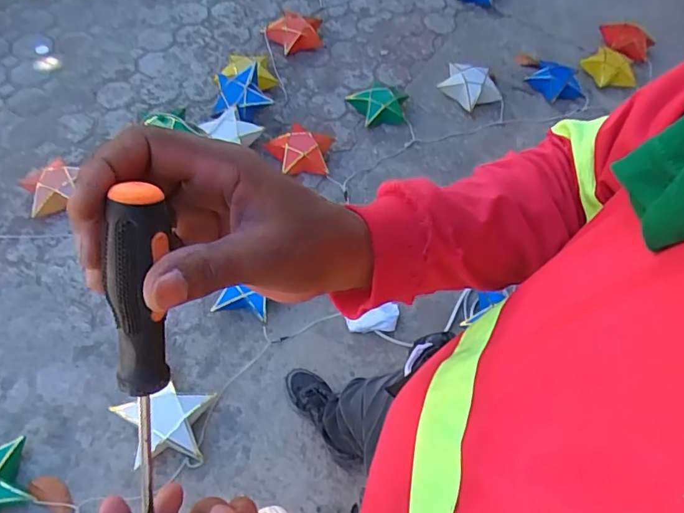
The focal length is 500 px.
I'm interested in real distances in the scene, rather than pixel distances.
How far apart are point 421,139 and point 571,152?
5.697 feet

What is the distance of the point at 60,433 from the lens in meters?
1.330

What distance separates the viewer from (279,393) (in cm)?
141.1

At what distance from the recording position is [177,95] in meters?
2.065

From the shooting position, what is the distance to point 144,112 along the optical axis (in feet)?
6.640

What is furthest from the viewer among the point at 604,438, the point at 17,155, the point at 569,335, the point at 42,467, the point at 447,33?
the point at 447,33

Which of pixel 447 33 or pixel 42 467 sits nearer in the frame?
pixel 42 467

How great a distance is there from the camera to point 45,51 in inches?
80.61

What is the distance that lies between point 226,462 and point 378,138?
131.9 cm

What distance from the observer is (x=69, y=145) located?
1847mm

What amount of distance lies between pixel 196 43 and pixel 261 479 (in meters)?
1.813

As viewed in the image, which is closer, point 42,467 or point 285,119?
point 42,467

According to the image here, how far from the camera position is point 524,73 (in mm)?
2375

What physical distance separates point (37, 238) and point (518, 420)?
1.768m

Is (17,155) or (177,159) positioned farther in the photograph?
(17,155)

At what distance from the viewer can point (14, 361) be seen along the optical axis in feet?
4.599

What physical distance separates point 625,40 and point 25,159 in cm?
267.9

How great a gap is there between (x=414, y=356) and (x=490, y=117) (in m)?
1.789

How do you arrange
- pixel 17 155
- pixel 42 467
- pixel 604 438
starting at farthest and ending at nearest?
pixel 17 155 > pixel 42 467 > pixel 604 438

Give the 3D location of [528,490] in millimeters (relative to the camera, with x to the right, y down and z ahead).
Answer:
(84, 105, 223)

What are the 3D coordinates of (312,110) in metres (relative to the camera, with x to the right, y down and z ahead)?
(-0.125, -0.599, 2.080)

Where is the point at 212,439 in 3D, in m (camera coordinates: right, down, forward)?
(-0.359, 0.508, 1.349)

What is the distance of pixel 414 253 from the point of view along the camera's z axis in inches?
11.35
